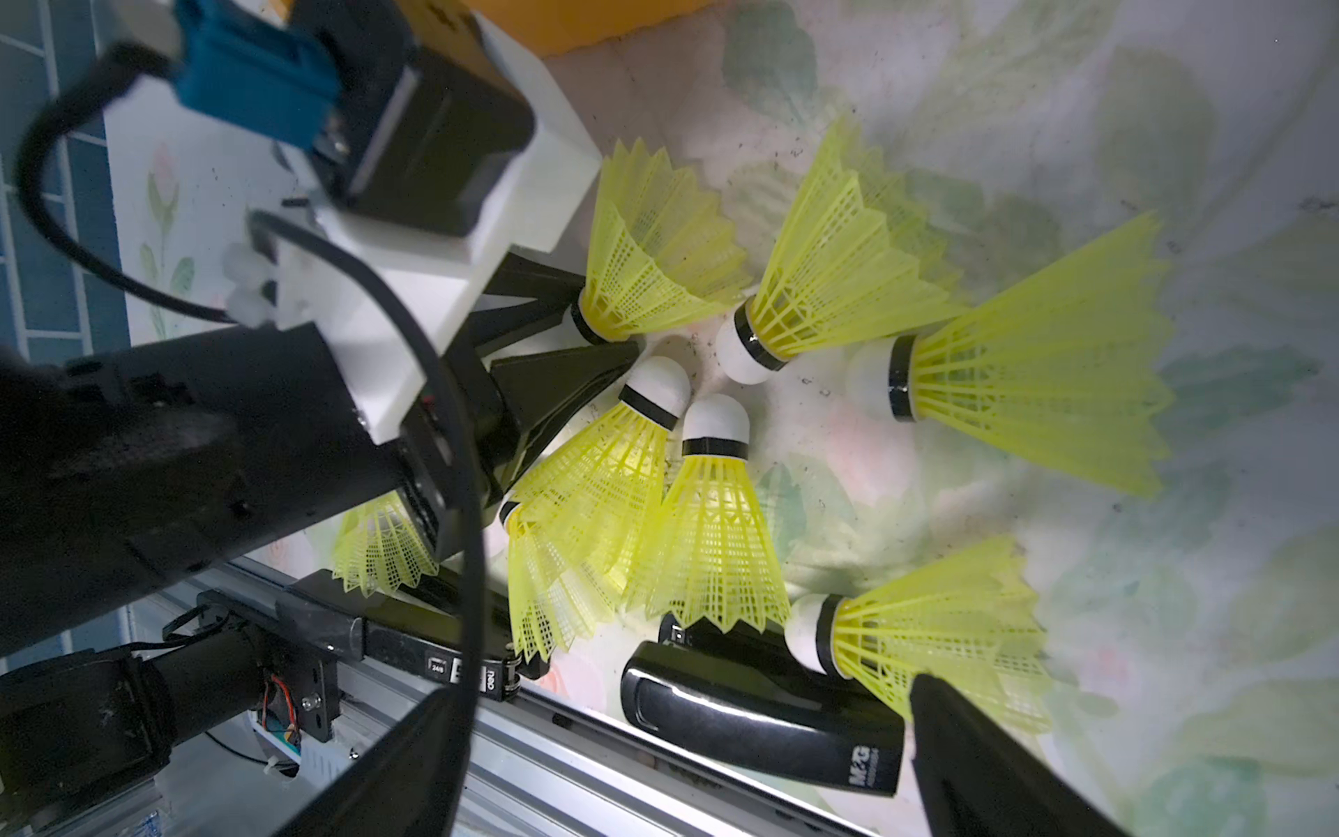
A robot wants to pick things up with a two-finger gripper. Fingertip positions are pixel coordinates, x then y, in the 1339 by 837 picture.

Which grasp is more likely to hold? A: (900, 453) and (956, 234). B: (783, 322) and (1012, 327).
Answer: A

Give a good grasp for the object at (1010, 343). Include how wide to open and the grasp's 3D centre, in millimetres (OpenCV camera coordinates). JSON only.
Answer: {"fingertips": [[894, 450], [961, 239]], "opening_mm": 67, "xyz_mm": [85, -26, 158]}

